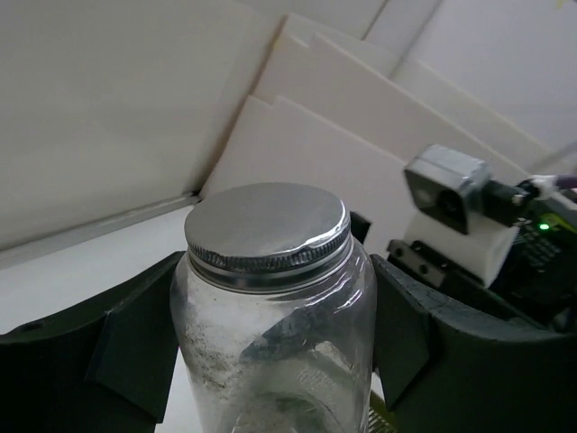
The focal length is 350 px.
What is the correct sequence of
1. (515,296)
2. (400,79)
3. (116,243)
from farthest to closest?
(400,79) > (116,243) > (515,296)

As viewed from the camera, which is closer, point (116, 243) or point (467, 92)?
point (116, 243)

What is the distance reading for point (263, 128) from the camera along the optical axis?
0.959 metres

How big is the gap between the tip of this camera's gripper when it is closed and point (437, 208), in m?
0.107

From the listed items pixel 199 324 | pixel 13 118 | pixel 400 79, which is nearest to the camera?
pixel 199 324

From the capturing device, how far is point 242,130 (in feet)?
3.243

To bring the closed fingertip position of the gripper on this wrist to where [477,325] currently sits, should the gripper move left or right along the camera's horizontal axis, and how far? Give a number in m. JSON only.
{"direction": "right", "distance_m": 0.045}

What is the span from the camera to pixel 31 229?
67.4cm

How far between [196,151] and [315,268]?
905 millimetres

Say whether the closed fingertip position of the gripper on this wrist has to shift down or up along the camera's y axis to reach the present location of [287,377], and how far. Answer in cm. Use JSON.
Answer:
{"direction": "down", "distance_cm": 3.1}

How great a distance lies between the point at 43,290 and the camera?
2.044ft

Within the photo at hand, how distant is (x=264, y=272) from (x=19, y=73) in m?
0.578

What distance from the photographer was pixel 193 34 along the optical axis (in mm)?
678

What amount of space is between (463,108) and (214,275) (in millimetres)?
1945

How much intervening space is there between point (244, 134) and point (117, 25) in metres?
0.468

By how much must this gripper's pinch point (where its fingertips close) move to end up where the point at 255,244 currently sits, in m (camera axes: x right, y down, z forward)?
(-0.004, -0.010, -0.048)

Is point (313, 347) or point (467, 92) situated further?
point (467, 92)

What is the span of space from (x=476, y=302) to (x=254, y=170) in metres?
0.849

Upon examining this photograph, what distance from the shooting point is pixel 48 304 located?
2.002ft

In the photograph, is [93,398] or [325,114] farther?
[325,114]

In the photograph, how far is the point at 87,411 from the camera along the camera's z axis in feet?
0.244

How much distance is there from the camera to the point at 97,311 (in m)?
0.086

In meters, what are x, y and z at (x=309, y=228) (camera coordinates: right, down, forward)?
(0.006, 0.002, 0.106)

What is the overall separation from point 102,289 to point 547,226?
2.348ft

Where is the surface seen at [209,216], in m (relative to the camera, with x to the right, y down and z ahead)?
(-0.027, -0.002, 0.118)

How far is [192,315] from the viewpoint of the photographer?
0.350 feet

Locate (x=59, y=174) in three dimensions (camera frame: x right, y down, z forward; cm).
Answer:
(-42.7, -8.7, 64.5)
